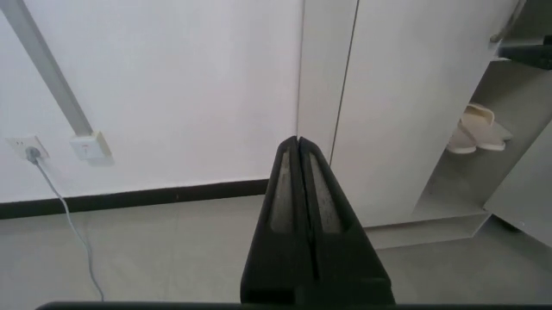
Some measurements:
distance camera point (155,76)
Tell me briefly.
Looks like 739 mm.
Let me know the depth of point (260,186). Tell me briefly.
Looks like 1011 mm.
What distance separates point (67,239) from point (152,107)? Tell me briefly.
Looks like 552 mm.
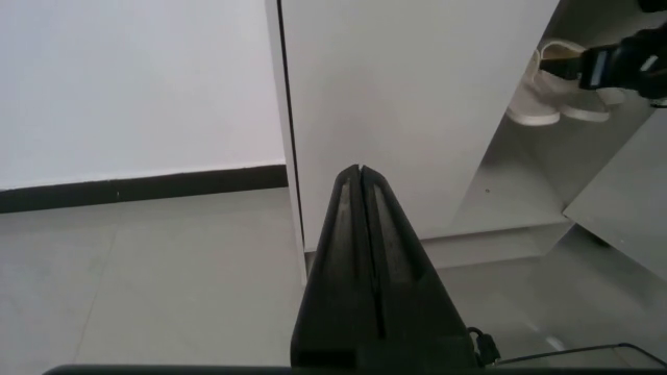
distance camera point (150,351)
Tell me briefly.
Looks like 645 mm.
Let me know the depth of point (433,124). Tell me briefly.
Looks like 427 mm.
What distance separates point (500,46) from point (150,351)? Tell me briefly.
Looks like 760 mm.
